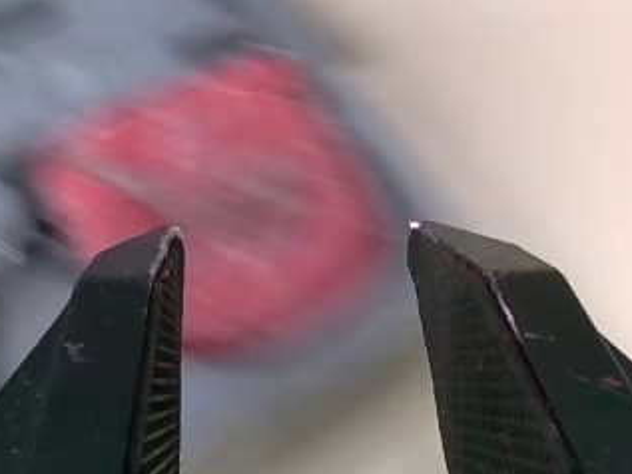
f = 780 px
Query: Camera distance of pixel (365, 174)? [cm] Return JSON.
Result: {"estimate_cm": 16.7}
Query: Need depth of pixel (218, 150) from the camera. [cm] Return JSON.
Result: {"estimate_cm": 15.6}
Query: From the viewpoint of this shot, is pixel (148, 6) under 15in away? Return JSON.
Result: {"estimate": true}
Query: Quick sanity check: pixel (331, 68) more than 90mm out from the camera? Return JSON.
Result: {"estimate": true}
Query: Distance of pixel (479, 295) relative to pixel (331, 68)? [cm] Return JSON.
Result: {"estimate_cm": 12.3}
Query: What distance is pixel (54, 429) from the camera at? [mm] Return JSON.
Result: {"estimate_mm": 61}
